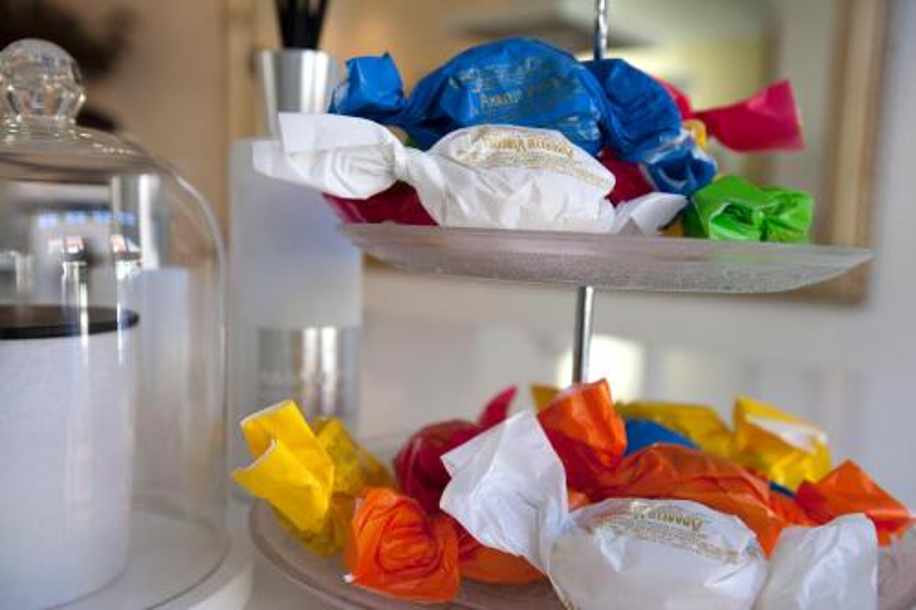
Q1. Is the yellow foil wrapper near column 308, row 473's width under 100 mm?
A1. yep

Q2. In person, which is bigger, the upper tier plate near column 605, row 257 or the white candy wrapper with gold label near column 464, row 176?
A2. the upper tier plate

